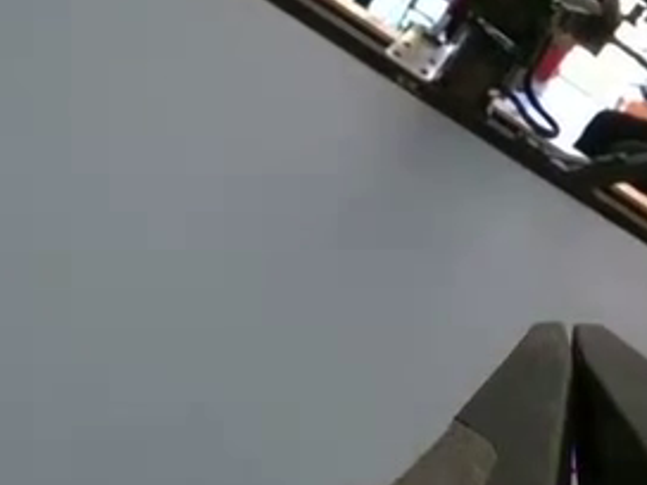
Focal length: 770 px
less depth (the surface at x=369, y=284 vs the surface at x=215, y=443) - The surface at x=215, y=443.
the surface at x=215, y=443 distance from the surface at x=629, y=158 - 55.8cm.
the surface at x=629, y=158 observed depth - 70.8cm.
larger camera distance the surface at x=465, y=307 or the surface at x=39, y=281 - The surface at x=465, y=307.
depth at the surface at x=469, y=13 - 69.0cm.
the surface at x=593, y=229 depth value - 68.1cm.
